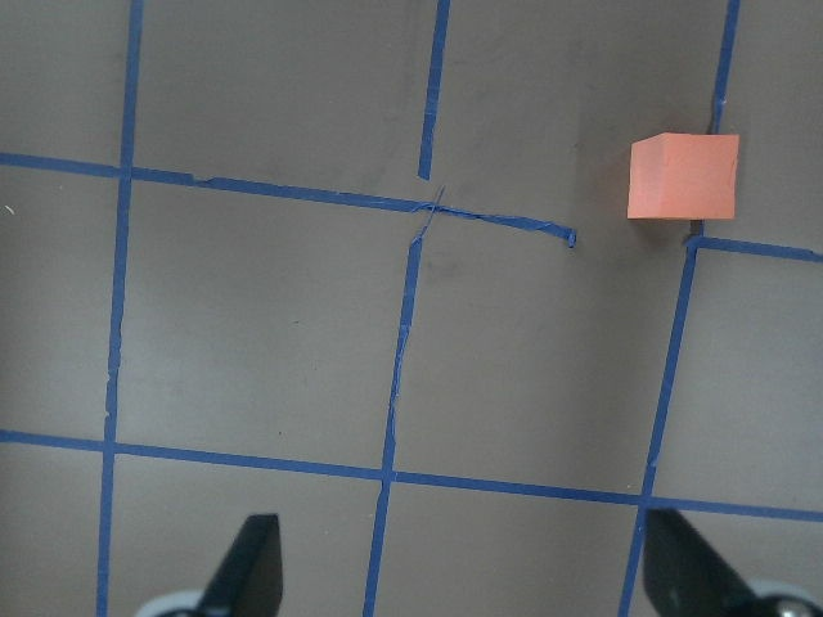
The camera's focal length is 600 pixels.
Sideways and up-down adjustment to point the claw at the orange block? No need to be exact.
19 centimetres right; 13 centimetres up.
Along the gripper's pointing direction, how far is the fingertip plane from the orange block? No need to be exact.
30 centimetres.
